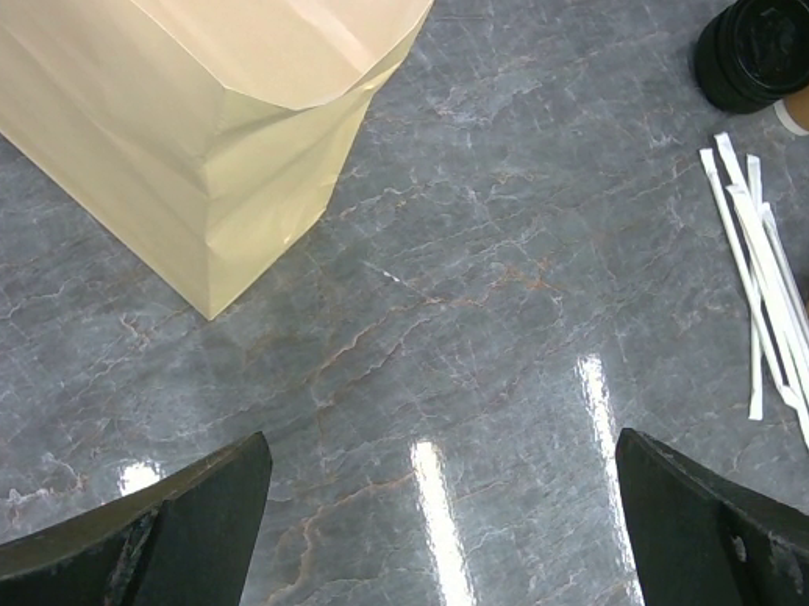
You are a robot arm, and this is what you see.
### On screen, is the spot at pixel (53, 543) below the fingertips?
Yes.

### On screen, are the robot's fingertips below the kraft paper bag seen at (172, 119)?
Yes.

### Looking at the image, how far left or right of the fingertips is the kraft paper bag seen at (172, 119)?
Left by 6.6 cm.

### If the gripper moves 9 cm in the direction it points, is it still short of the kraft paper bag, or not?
No.

